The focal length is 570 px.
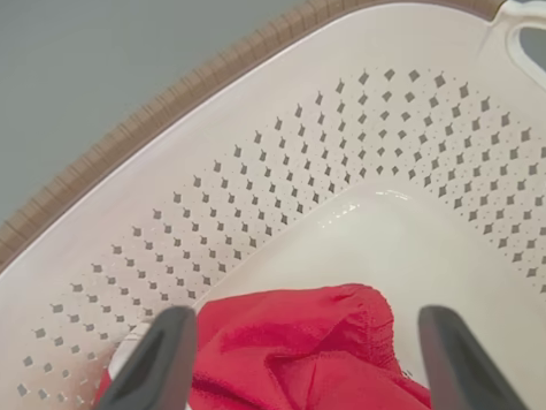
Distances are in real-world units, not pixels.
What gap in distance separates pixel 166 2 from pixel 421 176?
0.26 m

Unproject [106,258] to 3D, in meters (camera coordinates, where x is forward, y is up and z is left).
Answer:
(0.267, -0.026, 0.077)

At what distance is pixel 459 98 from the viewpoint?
0.28 meters

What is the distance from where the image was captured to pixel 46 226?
0.23 metres

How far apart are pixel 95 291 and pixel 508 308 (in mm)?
230

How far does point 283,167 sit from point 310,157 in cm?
1.8

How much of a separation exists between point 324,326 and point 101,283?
0.357 ft

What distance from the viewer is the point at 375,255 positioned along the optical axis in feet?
1.17

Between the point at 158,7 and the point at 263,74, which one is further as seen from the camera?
the point at 158,7

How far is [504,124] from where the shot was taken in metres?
0.27

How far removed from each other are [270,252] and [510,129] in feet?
0.53

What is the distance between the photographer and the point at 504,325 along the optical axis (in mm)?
320

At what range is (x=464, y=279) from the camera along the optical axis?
33.7 centimetres

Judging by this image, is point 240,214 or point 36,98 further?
point 36,98

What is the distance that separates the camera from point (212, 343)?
0.26 m

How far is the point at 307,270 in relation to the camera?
356 millimetres

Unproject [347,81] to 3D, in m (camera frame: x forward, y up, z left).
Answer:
(0.285, 0.061, -0.038)

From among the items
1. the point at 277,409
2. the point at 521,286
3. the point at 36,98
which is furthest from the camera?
the point at 36,98

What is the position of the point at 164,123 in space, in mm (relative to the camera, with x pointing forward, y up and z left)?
(237, 33, 44)

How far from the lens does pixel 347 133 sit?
31.9 cm

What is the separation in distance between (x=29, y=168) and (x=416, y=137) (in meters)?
0.27

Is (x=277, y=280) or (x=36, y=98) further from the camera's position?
(x=36, y=98)

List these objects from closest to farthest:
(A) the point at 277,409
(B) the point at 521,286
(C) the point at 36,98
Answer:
(A) the point at 277,409 < (B) the point at 521,286 < (C) the point at 36,98
